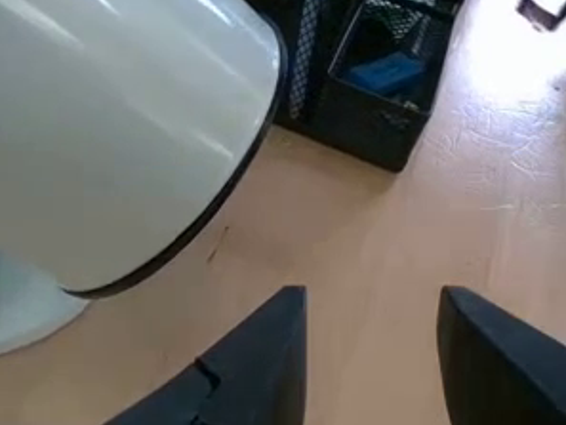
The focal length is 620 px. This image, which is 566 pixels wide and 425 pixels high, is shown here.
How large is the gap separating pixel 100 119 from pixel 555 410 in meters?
0.115

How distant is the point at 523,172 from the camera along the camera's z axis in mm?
334

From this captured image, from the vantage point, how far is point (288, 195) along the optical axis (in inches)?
11.17

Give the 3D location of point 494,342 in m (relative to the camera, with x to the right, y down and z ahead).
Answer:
(0.028, 0.017, 0.080)

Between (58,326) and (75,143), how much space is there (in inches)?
3.71

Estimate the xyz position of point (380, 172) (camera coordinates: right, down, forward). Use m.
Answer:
(0.049, -0.020, 0.309)

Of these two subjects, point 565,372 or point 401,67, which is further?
point 401,67

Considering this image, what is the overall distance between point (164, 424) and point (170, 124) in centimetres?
10.1

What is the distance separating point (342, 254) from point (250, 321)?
0.597ft

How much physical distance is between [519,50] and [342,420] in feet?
1.031

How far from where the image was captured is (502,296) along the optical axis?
27.2cm

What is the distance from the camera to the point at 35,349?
0.688 ft

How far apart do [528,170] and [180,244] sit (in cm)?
23.9

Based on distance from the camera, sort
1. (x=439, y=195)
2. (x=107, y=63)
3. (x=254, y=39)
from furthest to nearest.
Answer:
(x=439, y=195), (x=254, y=39), (x=107, y=63)

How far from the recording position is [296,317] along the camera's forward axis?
93 mm

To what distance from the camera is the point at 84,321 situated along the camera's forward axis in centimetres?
22.1

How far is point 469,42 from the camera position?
0.415 m

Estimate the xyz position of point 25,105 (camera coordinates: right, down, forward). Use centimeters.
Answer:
(-5.6, -2.3, 13.6)

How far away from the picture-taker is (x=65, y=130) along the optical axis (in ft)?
0.464

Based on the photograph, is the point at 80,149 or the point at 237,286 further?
the point at 237,286

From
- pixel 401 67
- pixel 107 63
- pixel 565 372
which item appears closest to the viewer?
pixel 565 372

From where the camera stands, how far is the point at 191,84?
0.500 ft
